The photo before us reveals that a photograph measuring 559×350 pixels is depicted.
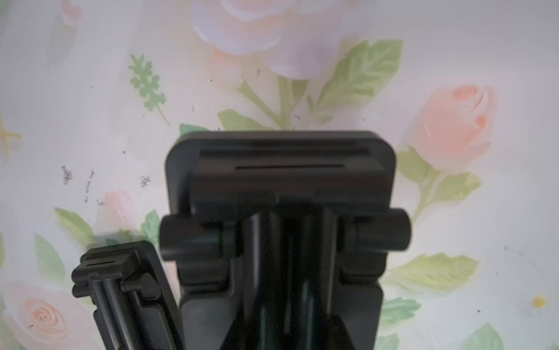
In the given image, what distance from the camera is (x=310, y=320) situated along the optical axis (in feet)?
0.25

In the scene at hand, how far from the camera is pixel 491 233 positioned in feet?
0.61

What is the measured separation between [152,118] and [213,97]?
0.156 feet

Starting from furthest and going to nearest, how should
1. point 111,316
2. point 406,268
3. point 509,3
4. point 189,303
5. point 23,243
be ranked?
1. point 23,243
2. point 111,316
3. point 406,268
4. point 509,3
5. point 189,303

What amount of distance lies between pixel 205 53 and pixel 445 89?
14.6cm

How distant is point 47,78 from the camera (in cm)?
20.4

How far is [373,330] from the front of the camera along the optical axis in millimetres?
99

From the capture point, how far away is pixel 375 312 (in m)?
0.10

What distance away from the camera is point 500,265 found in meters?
0.19

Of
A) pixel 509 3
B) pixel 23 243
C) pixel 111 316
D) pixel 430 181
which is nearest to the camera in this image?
pixel 509 3

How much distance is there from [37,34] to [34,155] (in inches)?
3.39

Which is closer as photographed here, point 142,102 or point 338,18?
point 338,18

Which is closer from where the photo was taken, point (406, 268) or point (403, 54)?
point (403, 54)

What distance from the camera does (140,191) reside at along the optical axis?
0.22m

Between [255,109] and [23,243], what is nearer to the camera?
[255,109]

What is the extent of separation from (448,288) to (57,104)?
304 mm

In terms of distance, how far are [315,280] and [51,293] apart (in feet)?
1.01

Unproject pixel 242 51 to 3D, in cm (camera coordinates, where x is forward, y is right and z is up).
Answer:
(17.5, -2.3, 7.1)

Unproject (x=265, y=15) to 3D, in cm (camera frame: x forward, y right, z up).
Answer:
(16.6, -0.8, 8.7)

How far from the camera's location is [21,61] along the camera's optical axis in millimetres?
203

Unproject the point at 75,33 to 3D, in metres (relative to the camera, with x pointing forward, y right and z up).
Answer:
(0.189, -0.134, 0.087)

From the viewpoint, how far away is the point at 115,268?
222 mm

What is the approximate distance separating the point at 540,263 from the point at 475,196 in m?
0.06
